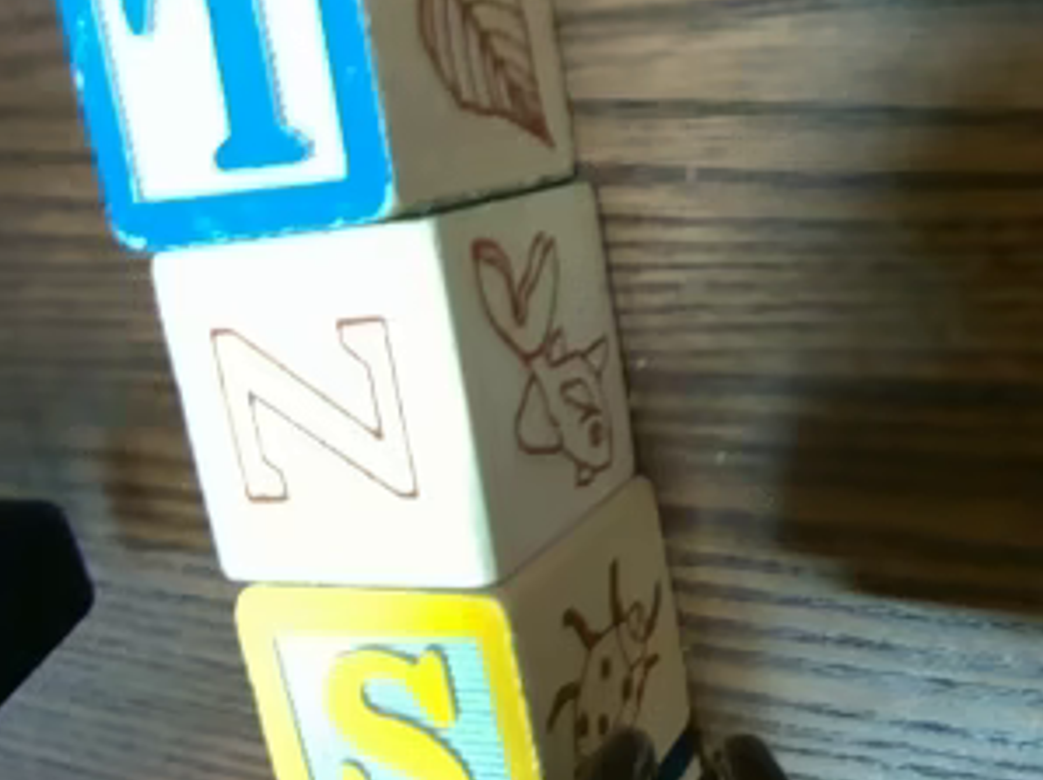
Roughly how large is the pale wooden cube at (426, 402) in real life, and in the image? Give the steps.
Physical size ≈ 4.0 cm
Endpoints: (193, 443), (621, 369)
Apparent size = √((621 − 193)² + (443 − 369)²) = 434 px
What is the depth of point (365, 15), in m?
0.083
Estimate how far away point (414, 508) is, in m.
0.093
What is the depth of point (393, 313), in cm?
8.9
